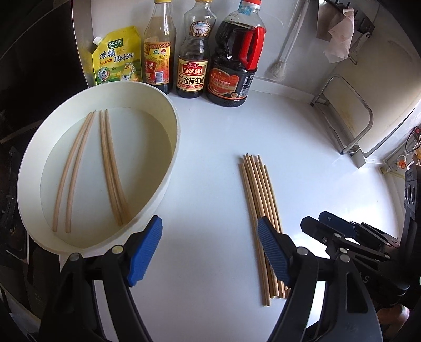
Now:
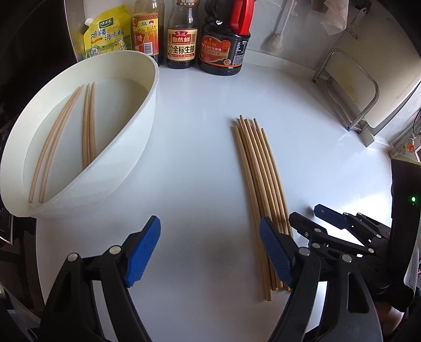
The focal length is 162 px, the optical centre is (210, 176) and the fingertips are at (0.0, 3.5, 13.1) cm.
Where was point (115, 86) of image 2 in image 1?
[129, 116]
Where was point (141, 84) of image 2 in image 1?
[155, 118]
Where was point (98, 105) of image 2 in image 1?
[114, 134]
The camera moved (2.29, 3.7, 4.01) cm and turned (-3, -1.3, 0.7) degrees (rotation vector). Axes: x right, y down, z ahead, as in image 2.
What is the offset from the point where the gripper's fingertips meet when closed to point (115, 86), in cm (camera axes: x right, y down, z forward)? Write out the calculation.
Match in image 1: (129, 116)
Lens distortion: too large to triangulate
Depth ~ 21.6 cm
Right of the camera ~ -16.6 cm
Down from the camera ~ -15.6 cm
Offset = (right, down, depth) - fingertips = (-16.6, -15.6, 21.6) - (0.0, 3.5, 13.1) = (-16.6, -19.1, 8.5) cm
Between the fingers? no
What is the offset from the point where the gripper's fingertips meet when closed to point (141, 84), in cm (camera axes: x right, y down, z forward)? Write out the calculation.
Match in image 1: (155, 118)
Lens distortion: too large to triangulate
Depth ~ 22.1 cm
Right of the camera ~ -11.5 cm
Down from the camera ~ -15.4 cm
Offset = (right, down, depth) - fingertips = (-11.5, -15.4, 22.1) - (0.0, 3.5, 13.1) = (-11.5, -18.9, 9.0) cm
Between the fingers? no
